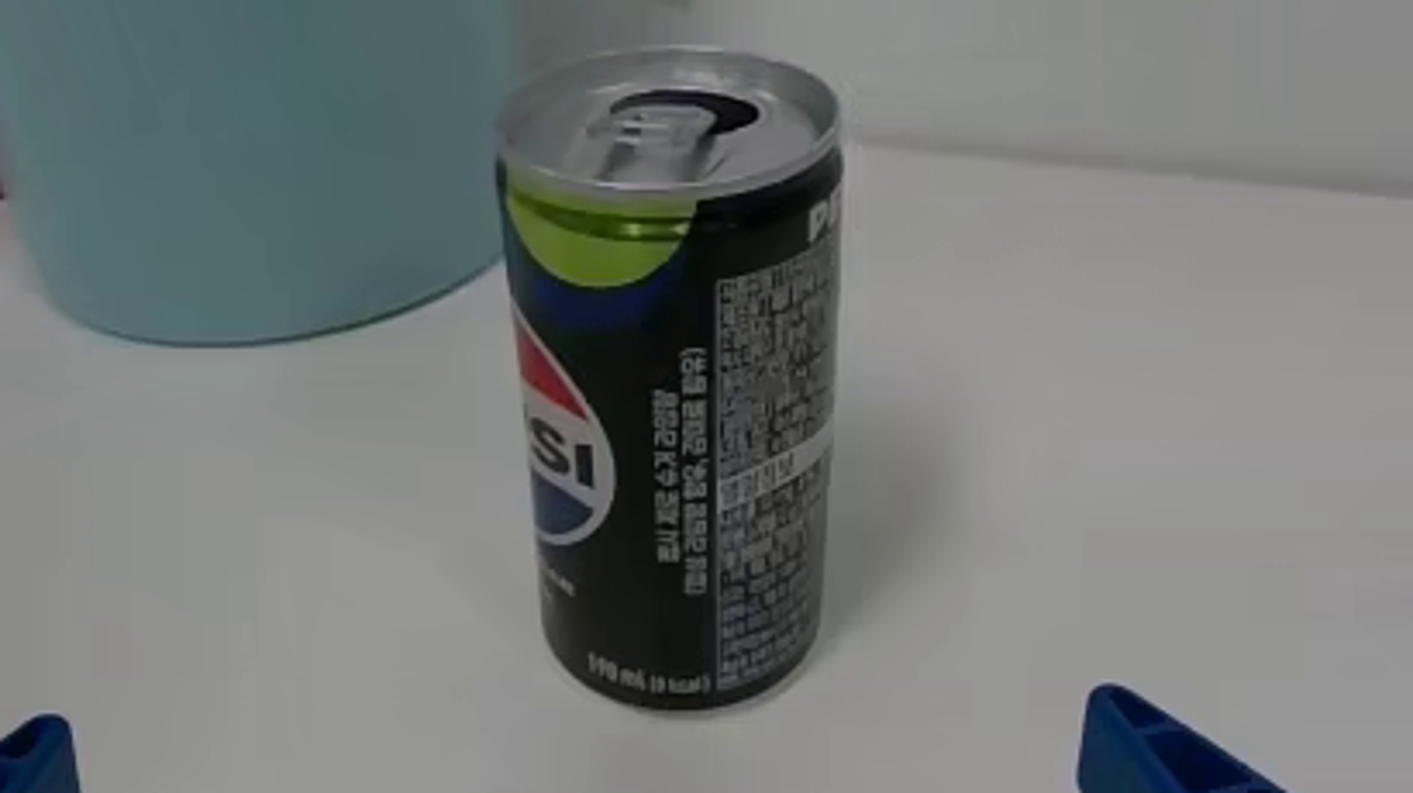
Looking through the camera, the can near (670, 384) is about 0.198 meters away.
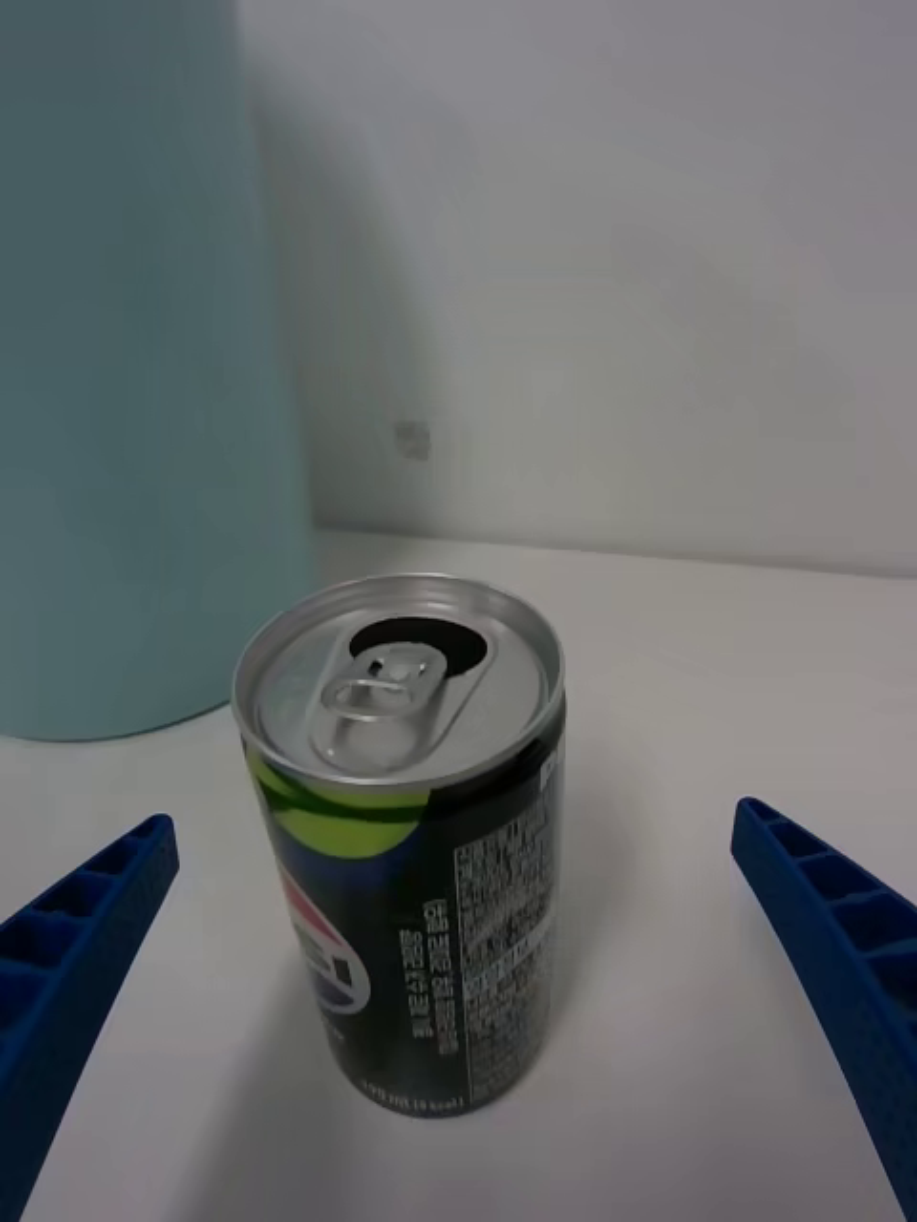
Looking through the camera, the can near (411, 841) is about 0.104 meters away.
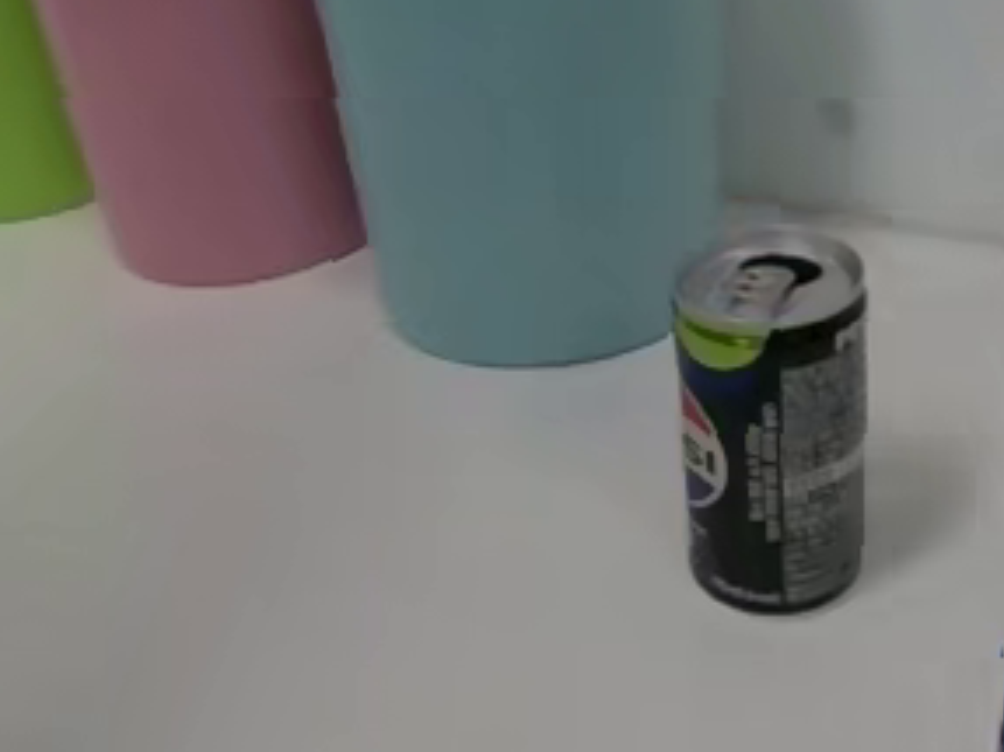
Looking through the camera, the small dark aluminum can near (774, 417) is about 0.364 meters away.
